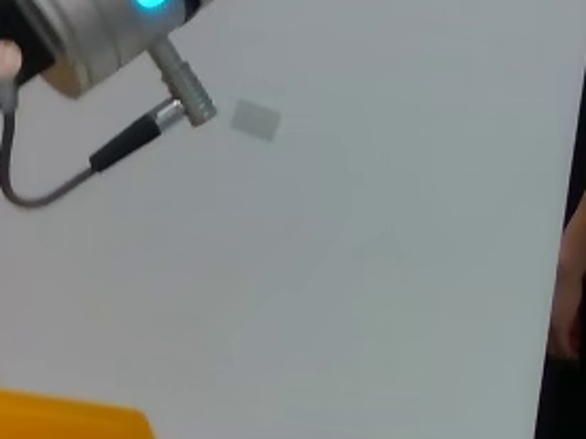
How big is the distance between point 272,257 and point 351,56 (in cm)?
13.9

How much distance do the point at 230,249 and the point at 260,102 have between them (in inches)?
3.84

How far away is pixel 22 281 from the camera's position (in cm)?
87.9

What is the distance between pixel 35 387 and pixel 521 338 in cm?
33.0

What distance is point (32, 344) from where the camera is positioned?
87.9cm

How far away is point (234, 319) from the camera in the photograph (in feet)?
2.80

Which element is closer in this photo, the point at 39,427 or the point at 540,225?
the point at 39,427

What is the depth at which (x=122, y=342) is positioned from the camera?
2.849 feet

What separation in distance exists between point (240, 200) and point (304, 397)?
0.450 ft

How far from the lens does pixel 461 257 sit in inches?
32.65

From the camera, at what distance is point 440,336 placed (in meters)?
0.83

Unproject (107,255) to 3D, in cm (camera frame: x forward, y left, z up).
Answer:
(86.8, 12.5, -2.4)

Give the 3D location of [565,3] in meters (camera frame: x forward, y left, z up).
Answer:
(0.817, -0.168, 0.132)

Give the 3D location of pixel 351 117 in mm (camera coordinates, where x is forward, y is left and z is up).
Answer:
(839, -37, 65)

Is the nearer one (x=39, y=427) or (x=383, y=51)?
(x=39, y=427)

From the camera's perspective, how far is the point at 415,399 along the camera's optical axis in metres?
0.84

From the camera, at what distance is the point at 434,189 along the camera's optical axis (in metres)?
0.83

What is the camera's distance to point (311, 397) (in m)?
0.85

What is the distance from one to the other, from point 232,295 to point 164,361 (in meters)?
0.07

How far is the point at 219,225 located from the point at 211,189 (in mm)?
24
